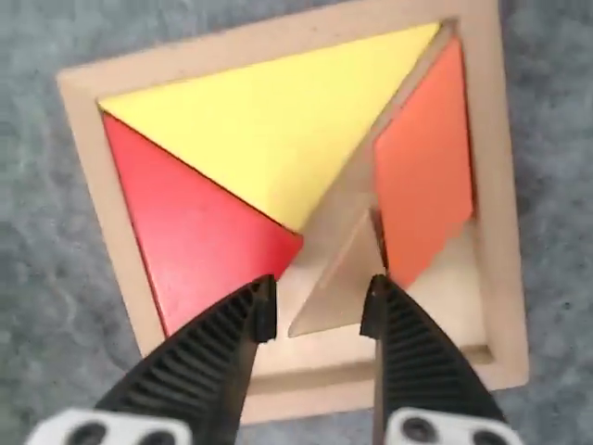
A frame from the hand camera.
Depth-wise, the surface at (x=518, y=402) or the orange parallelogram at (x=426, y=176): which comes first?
The orange parallelogram at (x=426, y=176), I think.
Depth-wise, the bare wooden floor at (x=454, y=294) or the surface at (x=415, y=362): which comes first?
The surface at (x=415, y=362), I think.
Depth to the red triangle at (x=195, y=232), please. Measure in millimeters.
Maybe 126 millimeters.
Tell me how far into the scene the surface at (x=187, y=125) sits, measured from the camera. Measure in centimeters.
Roughly 12 centimeters from the viewpoint.
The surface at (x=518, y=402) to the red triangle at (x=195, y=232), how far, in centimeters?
Roughly 12 centimeters.
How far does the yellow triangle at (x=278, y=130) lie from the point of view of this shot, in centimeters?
The camera is 12 centimeters from the yellow triangle at (x=278, y=130).
